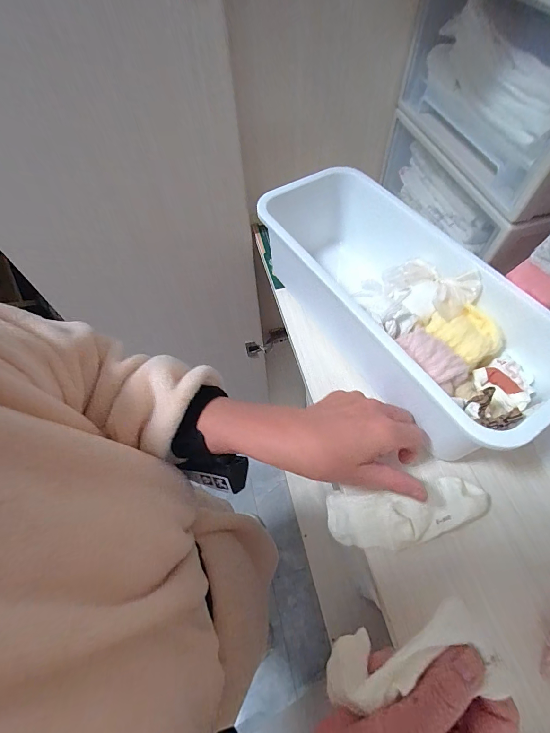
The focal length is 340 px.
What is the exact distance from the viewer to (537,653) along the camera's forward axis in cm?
26.2

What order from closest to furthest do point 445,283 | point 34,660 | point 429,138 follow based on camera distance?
point 34,660 → point 445,283 → point 429,138

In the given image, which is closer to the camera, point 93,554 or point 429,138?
point 93,554

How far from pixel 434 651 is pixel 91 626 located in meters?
0.195

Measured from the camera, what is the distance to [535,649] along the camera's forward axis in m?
0.264

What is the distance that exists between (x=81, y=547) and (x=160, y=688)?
0.101 m

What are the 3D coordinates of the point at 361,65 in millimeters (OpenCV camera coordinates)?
(114, -393, 414)

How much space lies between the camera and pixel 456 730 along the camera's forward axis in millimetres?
186

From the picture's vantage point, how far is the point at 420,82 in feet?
1.242

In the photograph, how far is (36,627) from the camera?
17.7 centimetres

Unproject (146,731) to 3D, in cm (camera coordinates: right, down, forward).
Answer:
(-7.0, 20.2, 20.0)

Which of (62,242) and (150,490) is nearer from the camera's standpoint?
(150,490)

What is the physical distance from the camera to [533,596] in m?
0.281

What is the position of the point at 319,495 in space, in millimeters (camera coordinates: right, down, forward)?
(170, 470, 1249)

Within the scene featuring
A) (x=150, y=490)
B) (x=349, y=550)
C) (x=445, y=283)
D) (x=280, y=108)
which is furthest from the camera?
(x=349, y=550)

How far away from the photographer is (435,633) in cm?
19.9

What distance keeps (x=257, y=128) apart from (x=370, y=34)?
0.182 meters

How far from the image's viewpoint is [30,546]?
18.9 centimetres

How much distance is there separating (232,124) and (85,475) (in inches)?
19.66

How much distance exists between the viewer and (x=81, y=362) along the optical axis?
0.971 ft

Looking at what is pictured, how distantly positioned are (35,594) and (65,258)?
0.588m

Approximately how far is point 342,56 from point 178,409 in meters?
0.469

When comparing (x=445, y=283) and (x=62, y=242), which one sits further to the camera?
(x=62, y=242)
